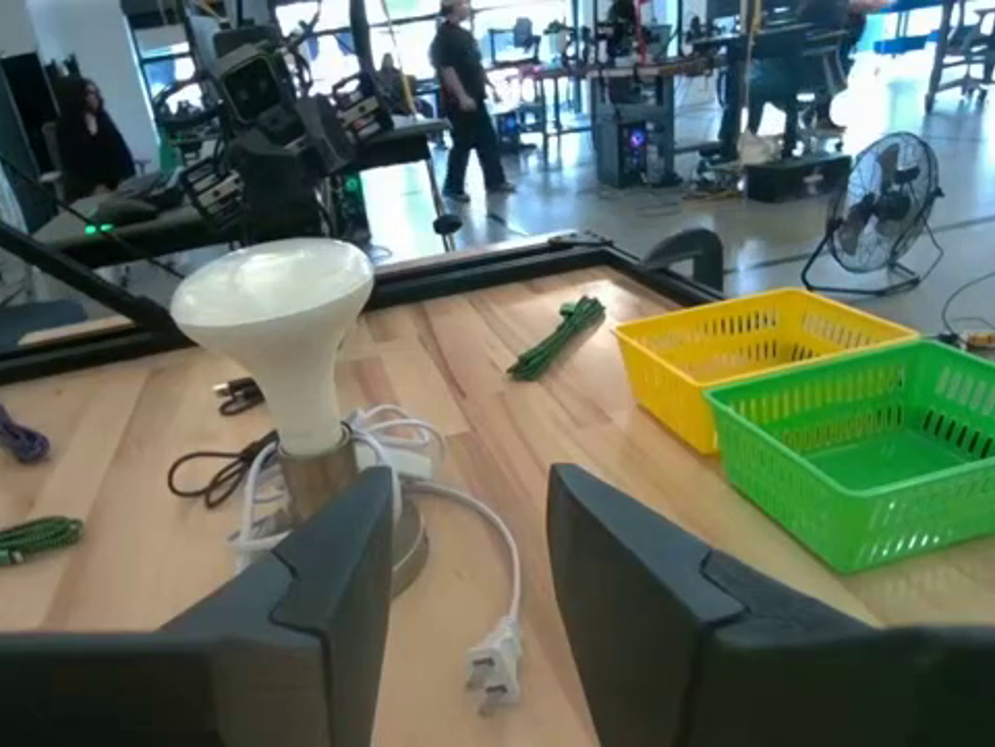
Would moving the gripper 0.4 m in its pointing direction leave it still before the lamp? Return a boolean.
false

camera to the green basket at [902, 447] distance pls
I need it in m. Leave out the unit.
0.390

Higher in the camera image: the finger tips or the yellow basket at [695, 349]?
the yellow basket at [695, 349]

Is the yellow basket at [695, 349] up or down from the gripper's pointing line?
down

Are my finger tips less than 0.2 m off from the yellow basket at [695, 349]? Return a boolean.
false

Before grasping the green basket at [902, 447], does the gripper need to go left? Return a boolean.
false

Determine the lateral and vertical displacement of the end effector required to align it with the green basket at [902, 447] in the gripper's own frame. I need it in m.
0.277 right / 0.119 down

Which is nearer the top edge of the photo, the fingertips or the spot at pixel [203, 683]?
the fingertips

